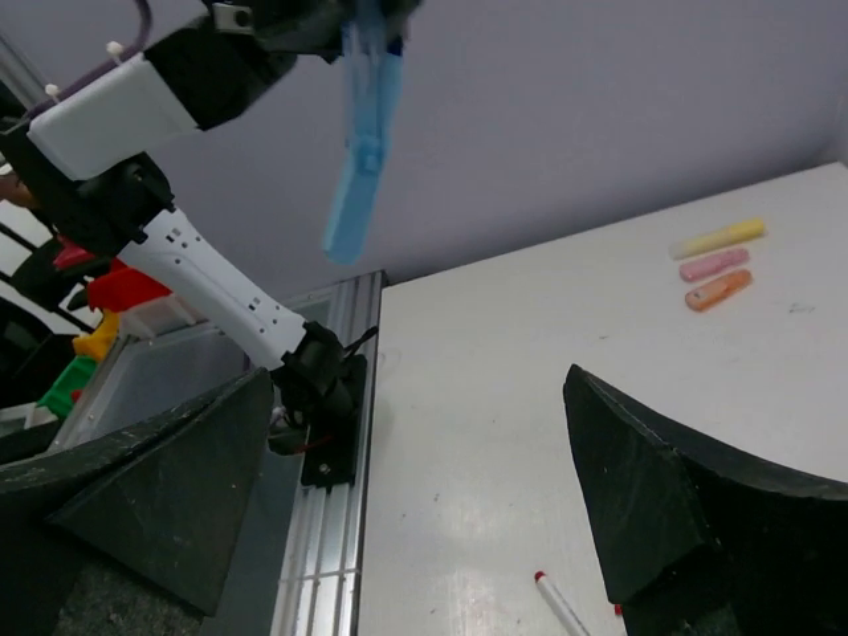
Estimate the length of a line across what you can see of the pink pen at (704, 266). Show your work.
Physical span ~ 9.0 cm
Endpoints: (680, 275), (748, 252)
Apparent span = sqrt((748 - 680)**2 + (275 - 252)**2) = 72 px
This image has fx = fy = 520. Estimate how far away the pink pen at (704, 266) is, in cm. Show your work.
Distance from the camera = focal length * physical span / apparent span = 520 * 9.0 / 72 = 65.0 cm
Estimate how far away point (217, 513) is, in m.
0.113
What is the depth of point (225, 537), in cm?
11.7
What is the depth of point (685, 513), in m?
0.077
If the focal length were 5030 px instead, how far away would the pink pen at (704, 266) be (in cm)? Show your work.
Distance from the camera = focal length * physical span / apparent span = 5030 * 9.0 / 72 = 628.8 cm
